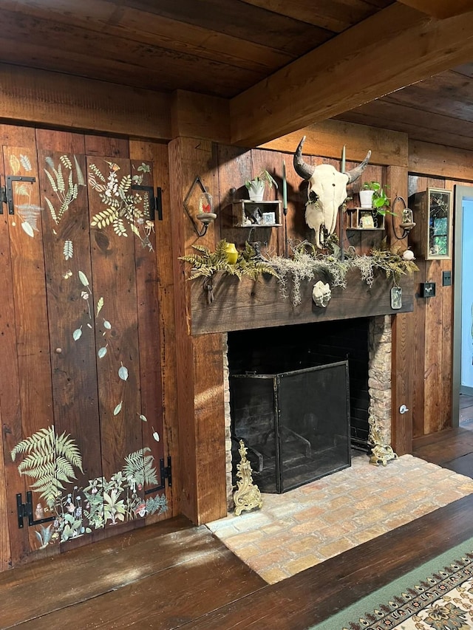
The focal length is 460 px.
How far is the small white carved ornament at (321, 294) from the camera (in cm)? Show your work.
Edge pixels: (321, 280), (321, 308)
Actual size ≈ 16.2 cm
Apparent size = 308 - 280 = 28 px
Depth = focal length × actual size / apparent size = 460 × 16.2 / 28 = 266.1 cm
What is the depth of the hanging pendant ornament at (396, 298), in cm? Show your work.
Edge pixels: (396, 285), (396, 310)
Actual size ≈ 17.2 cm
Apparent size = 310 - 285 = 25 px
Depth = focal length × actual size / apparent size = 460 × 17.2 / 25 = 316.5 cm
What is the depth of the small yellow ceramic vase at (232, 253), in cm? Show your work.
Edge pixels: (230, 242), (233, 264)
Actual size ≈ 11.6 cm
Apparent size = √((233 - 230)² + (264 - 242)²) = 22 px
Depth = focal length × actual size / apparent size = 460 × 11.6 / 22 = 242.5 cm
